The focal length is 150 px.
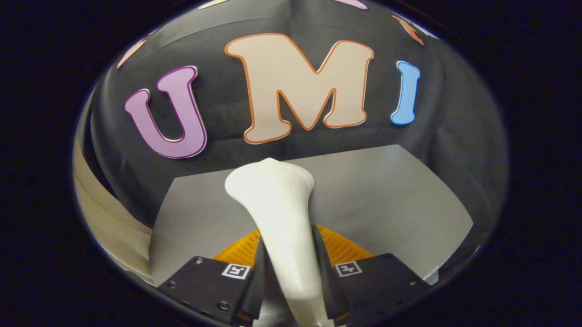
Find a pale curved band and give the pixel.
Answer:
(102, 213)

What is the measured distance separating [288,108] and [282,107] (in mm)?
15

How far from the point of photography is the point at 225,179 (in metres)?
0.25

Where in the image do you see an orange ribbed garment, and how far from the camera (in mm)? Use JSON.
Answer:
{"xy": [338, 247], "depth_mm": 97}

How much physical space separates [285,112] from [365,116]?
0.25 metres

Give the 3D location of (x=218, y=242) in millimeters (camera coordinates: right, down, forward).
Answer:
(-95, 104, 146)

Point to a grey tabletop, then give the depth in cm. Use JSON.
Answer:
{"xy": [386, 200], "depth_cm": 19.1}

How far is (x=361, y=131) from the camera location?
1.419 feet

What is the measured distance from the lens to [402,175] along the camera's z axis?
232 mm

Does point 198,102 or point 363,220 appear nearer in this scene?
point 363,220

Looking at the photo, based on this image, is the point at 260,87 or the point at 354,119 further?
the point at 354,119

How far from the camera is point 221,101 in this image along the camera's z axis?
274mm

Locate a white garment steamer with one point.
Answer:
(278,204)

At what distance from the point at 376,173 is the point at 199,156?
454mm

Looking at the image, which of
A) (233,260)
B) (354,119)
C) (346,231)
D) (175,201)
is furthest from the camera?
(354,119)

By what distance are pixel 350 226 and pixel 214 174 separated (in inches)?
10.10

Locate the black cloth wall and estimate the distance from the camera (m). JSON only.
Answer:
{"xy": [218, 150], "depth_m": 0.372}

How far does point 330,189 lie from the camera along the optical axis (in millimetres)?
218

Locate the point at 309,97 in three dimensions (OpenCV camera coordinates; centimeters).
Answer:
(3.6, -19.7, 31.7)

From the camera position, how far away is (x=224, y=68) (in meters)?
0.22

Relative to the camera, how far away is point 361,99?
347 millimetres

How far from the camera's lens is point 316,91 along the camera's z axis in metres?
0.31
